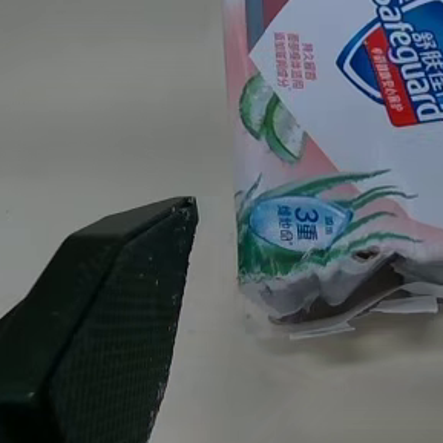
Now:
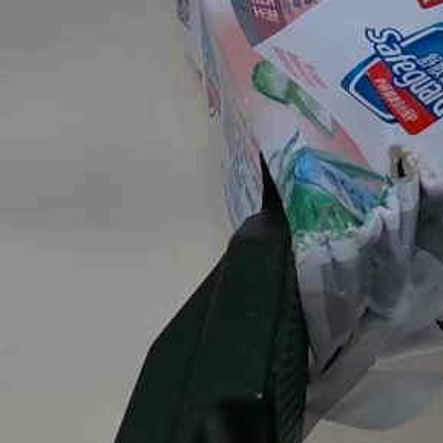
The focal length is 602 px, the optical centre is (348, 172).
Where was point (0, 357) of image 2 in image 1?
hidden
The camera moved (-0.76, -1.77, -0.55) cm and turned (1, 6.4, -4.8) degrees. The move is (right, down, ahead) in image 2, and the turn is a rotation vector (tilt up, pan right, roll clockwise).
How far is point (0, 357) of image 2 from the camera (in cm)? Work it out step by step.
In image 1: hidden, so can't triangulate
Estimated depth ~ 12.1 cm
